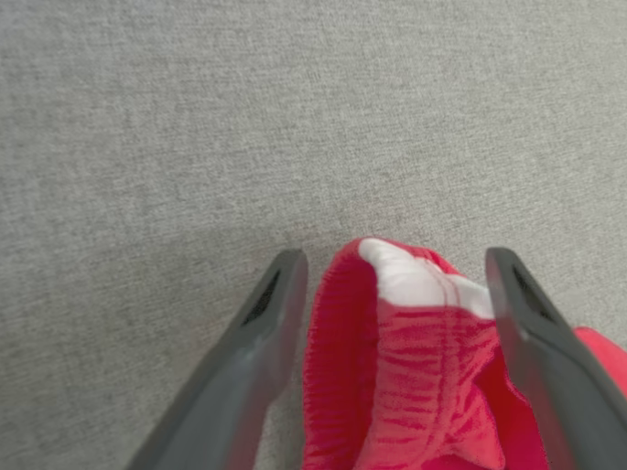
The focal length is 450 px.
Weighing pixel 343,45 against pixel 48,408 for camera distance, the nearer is pixel 48,408.
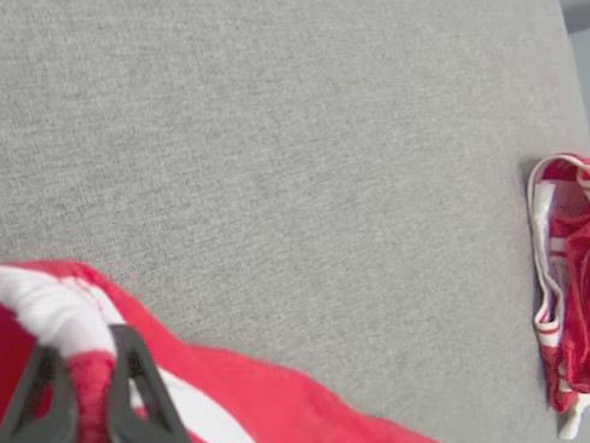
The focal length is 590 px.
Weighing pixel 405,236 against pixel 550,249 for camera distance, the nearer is pixel 405,236.
